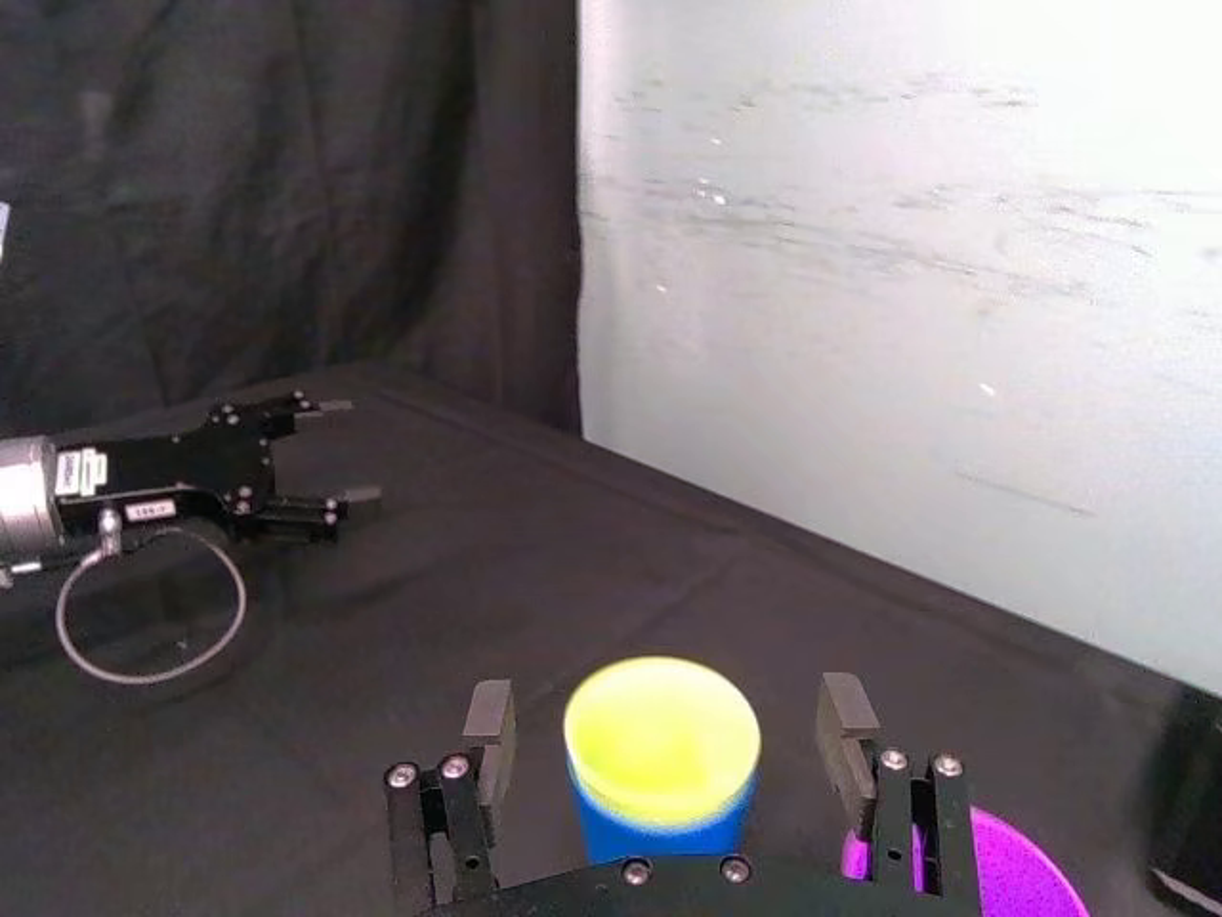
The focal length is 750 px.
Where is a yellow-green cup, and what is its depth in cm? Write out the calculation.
Location: (659, 734)
Edge pixels: (567, 761), (761, 751)
Size in pixels = √((761 − 567)² + (761 − 751)²) = 194 px
True size ≈ 6.2 cm
Distance from the camera = focal length × true size ÷ size in pixels = 750 × 6.2 ÷ 194 = 24.0 cm
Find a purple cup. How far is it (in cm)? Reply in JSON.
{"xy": [999, 874], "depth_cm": 22.8}
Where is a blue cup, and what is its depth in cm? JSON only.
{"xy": [648, 837], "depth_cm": 22.7}
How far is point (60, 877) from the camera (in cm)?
30.1
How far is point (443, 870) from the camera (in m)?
0.290
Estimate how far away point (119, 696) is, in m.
0.393
